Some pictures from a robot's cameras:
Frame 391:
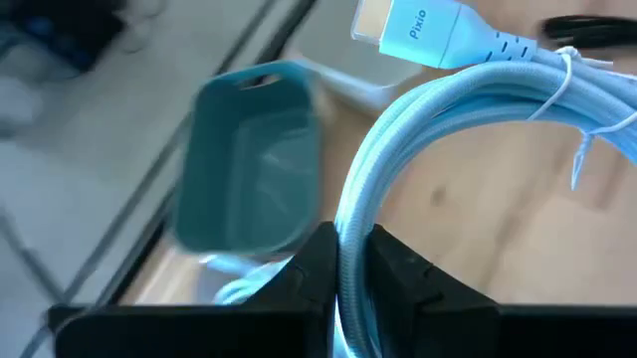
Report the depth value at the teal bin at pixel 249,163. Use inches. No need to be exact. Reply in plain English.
Looks like 16 in.
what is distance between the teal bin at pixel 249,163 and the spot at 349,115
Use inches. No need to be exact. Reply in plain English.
Looks like 5 in.
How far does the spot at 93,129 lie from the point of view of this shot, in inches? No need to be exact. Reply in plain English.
Maybe 80 in.
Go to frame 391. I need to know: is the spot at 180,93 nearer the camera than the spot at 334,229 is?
Nope
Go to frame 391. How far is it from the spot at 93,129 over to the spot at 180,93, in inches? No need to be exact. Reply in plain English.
Roughly 26 in.
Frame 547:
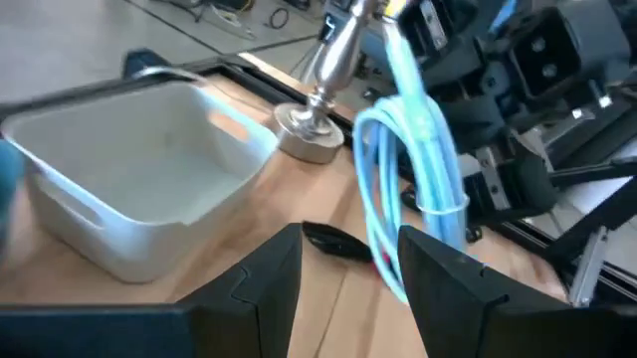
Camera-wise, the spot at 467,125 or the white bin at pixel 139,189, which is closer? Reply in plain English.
The spot at 467,125 is nearer the lens.
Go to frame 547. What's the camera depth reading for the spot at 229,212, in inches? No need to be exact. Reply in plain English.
Approximately 13 in.
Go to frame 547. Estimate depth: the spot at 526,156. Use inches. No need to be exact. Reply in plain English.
Its depth is about 8 in.
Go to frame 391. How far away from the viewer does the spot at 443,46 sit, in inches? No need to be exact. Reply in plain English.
Somewhere near 4 in.
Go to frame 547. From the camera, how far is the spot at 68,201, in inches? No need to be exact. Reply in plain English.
The camera is 9 in from the spot at 68,201.
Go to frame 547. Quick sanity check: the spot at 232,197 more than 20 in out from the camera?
Nope
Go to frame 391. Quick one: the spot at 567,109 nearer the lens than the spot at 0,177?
Yep
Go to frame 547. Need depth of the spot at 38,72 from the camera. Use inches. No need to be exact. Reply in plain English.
71 in from the camera.
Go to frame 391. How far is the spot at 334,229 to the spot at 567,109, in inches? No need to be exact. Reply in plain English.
I get 3 in.
